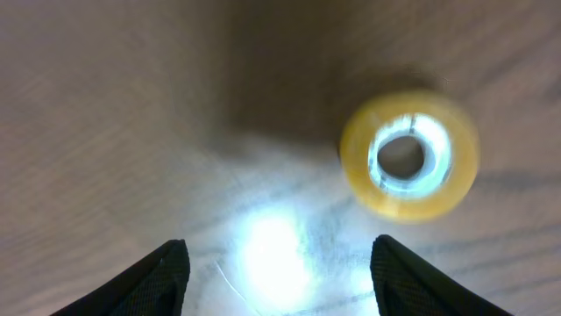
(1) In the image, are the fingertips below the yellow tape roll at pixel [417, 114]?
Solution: yes
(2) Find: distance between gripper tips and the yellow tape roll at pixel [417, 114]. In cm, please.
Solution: about 8.6 cm
